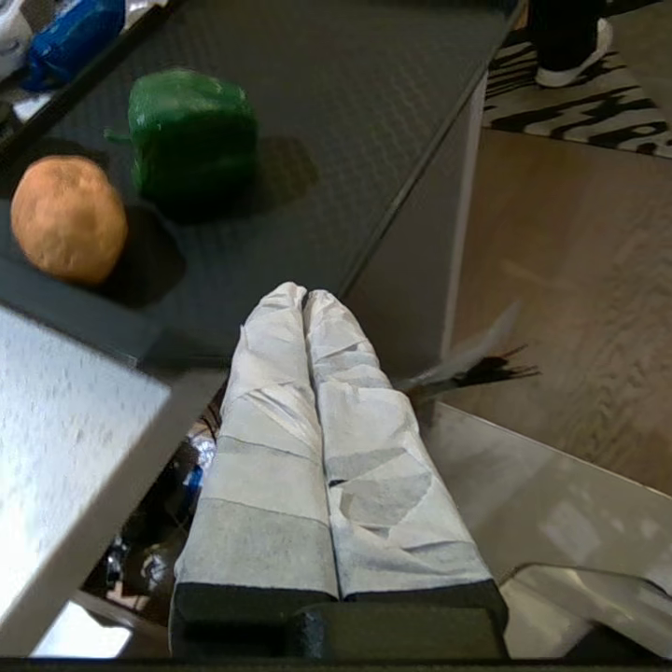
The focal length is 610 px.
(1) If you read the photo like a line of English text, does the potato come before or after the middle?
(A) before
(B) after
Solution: A
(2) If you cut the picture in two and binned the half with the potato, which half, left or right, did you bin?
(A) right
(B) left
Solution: B
